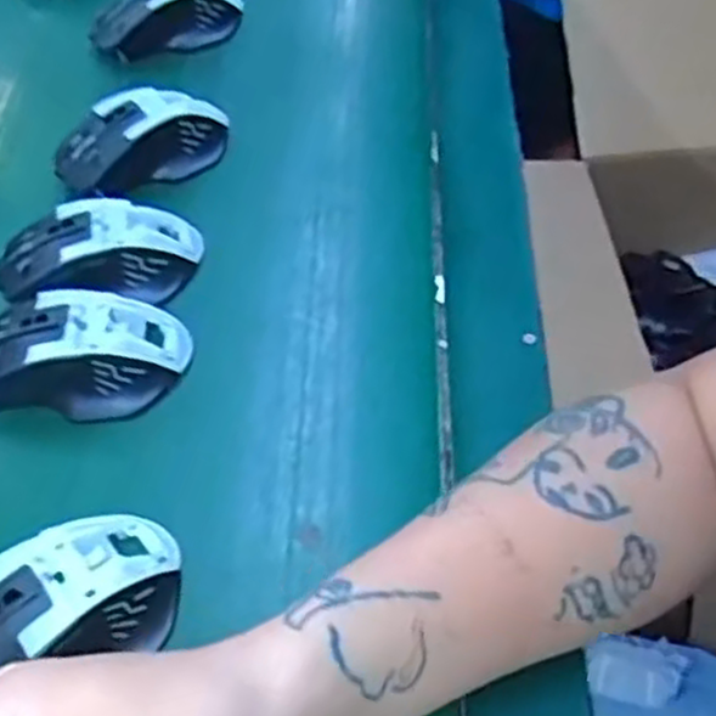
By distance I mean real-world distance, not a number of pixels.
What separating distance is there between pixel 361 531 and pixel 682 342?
0.479m

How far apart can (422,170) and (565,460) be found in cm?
29.1

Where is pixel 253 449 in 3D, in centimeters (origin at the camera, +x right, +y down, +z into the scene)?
(-5.2, 4.5, 44.8)

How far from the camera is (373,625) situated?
0.927ft

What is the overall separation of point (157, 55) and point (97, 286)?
24.7 cm

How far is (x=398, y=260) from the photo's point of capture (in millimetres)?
531

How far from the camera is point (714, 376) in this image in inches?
14.04

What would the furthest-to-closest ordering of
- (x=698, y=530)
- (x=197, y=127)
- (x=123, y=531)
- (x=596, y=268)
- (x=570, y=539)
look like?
(x=596, y=268) → (x=197, y=127) → (x=123, y=531) → (x=698, y=530) → (x=570, y=539)

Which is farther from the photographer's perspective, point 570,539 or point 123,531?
point 123,531

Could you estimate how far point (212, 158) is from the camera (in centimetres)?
59.5

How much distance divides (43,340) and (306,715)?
26.2 cm

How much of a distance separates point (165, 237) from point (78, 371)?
10.5 cm

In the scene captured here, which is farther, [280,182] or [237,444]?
[280,182]

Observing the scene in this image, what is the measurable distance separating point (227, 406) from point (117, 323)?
7.1cm

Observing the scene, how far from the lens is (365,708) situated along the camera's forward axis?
281 mm

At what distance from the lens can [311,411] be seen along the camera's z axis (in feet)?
1.507

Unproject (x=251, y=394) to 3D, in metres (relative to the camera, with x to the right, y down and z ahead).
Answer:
(-0.056, 0.019, 0.472)

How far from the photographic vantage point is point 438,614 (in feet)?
0.968

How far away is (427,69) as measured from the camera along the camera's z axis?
25.66 inches

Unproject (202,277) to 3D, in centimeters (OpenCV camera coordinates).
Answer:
(-8.9, -4.5, 52.4)

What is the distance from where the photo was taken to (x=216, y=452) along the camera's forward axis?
1.469 feet

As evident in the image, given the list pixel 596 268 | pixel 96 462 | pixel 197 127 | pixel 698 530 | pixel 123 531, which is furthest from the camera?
pixel 596 268

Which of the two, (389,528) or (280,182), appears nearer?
(389,528)
